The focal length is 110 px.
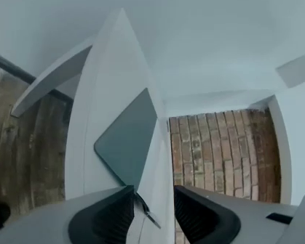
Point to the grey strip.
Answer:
[130,140]

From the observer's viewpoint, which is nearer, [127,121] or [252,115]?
[127,121]

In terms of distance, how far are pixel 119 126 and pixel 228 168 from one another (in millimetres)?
663

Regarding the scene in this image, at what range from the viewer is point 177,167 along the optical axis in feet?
1.950

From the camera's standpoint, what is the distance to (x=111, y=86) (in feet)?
0.465

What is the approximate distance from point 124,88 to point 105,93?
1.55 inches

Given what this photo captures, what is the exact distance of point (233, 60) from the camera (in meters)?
0.448

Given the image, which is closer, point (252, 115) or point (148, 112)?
point (148, 112)

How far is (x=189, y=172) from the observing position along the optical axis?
22.39 inches

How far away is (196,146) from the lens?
606mm

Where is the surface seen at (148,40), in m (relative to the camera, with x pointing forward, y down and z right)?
(0.387, -0.321, -0.019)

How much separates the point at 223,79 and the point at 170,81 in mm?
277

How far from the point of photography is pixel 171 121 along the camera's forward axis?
694 millimetres

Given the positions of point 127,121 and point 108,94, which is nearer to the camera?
point 108,94

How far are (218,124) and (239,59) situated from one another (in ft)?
1.269

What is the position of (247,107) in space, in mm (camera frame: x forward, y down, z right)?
(586, -106, 622)

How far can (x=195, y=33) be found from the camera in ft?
1.141

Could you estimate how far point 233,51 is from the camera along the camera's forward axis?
401mm
